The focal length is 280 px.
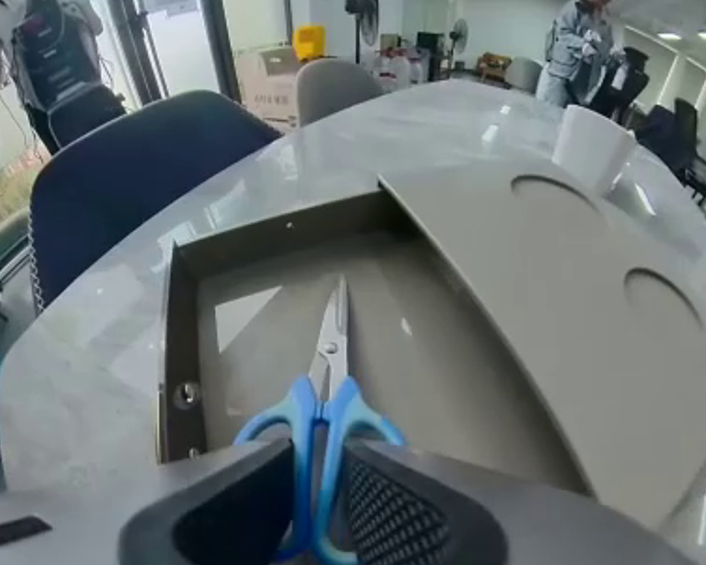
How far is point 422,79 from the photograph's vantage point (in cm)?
363.6

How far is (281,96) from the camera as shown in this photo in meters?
2.177

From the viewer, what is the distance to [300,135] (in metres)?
0.390

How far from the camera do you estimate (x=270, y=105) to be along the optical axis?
7.517 feet

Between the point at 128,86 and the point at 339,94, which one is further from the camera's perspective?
the point at 128,86

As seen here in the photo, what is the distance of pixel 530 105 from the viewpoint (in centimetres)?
61.6

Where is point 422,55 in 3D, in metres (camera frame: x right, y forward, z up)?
(1.125, 3.737, 3.510)

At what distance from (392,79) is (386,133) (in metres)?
3.854

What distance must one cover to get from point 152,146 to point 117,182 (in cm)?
6.5

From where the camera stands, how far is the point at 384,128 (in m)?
0.413

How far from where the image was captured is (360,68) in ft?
2.119

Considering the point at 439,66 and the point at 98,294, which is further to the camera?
the point at 439,66

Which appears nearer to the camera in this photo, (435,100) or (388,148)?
(388,148)

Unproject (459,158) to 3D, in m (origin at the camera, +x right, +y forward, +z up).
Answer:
(0.141, 0.351, 0.164)

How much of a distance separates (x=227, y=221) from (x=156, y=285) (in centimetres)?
8.9

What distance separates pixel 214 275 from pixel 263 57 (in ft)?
8.845

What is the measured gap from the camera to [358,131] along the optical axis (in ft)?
1.304

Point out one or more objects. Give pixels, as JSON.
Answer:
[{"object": "scissors", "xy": [323, 395]}]
